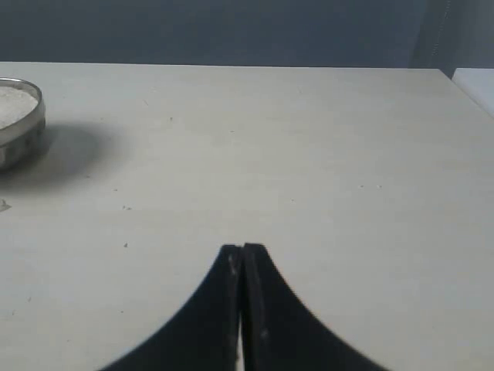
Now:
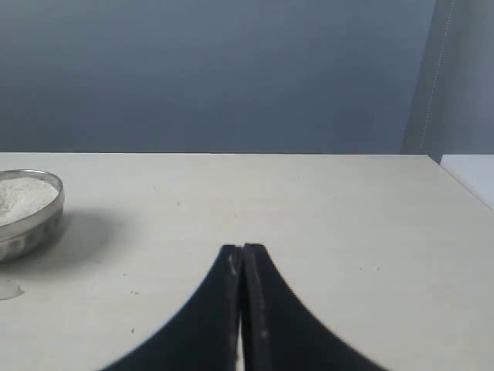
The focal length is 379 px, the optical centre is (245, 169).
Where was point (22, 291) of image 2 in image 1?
[8, 206]
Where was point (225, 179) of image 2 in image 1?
[220, 92]
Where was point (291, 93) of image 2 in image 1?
out of view
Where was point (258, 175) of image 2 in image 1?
[257, 88]
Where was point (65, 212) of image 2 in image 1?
[48, 123]
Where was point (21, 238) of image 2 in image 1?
[1, 151]
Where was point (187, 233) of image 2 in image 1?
[180, 149]
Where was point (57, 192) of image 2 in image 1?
[37, 103]
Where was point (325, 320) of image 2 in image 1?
[322, 238]
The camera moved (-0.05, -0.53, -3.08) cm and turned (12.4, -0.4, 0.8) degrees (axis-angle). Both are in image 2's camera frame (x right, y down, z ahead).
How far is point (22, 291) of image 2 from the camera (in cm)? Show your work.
In image 1: (8, 206)
Lens distortion: small
Corrected for the turn = (8, 206) rotated by (-12.4, 0.4, -0.8) degrees = (2, 295)
Parallax in x = 2 - 22 = -20 px
Pixels from centre = 2 - 245 = -243 px
Depth = (focal length * move right - pixels from centre * move ahead) / parallax = (379 * (-0.05) - (-243) * (-3.08)) / (-20) = (-18.95 - 748.44) / (-20) = -767.39 / (-20) = 38.4 cm
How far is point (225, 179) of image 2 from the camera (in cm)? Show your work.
In image 1: (220, 92)
Lens distortion: small
Corrected for the turn = (220, 92) rotated by (-12.4, 0.4, -0.8) degrees = (223, 175)
Parallax in y = 175 - 179 = -4 px, too small to triangulate
Estimated depth ≈ 60.2 cm
